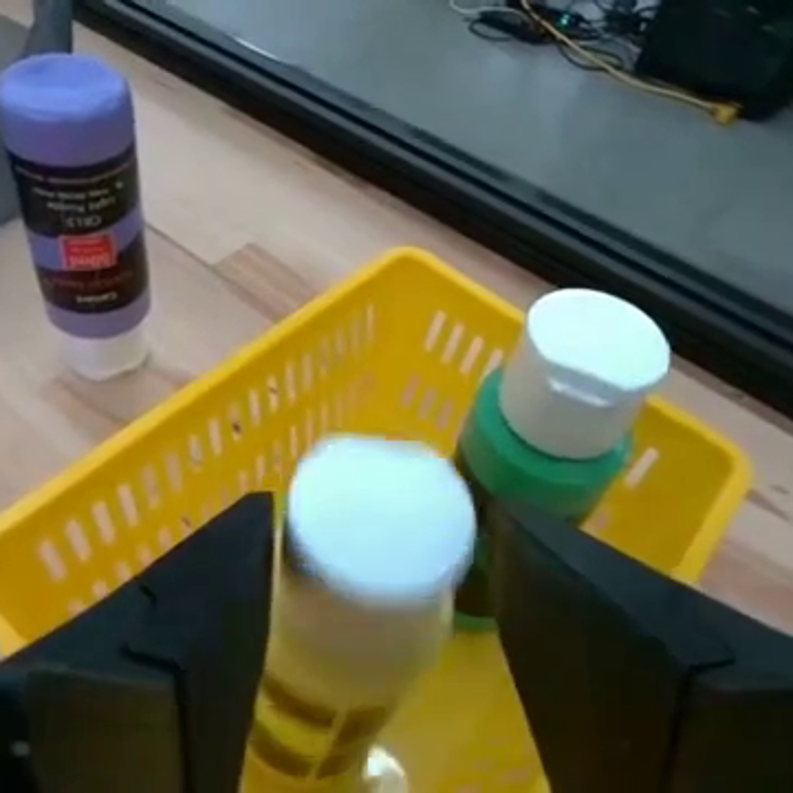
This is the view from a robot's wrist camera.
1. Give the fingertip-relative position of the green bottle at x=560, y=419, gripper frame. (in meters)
Right: 0.036 meters, up: 0.005 meters, forward: 0.029 meters.
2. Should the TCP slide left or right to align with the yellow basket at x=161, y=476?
Left.
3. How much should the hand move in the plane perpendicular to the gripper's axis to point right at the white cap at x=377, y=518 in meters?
Left: 0.002 meters, up: 0.003 meters.
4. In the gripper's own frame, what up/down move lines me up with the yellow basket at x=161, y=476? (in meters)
Down: 0.023 meters.
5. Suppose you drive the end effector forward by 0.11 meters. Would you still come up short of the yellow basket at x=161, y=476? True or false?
False.
